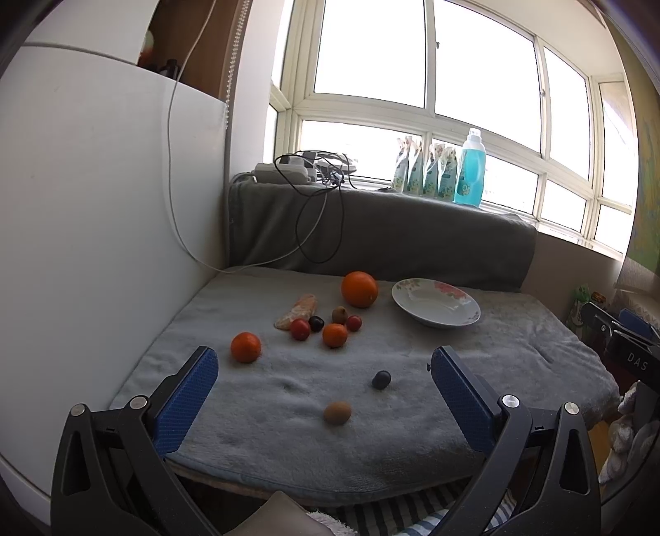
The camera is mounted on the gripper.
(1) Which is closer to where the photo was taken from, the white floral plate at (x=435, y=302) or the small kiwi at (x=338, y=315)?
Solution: Looks like the small kiwi.
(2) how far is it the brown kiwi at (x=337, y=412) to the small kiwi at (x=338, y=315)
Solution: The distance is about 190 millimetres.
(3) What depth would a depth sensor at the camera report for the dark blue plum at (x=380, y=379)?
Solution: 274 millimetres from the camera.
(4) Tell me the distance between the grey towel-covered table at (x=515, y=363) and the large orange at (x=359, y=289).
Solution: Approximately 303 millimetres.
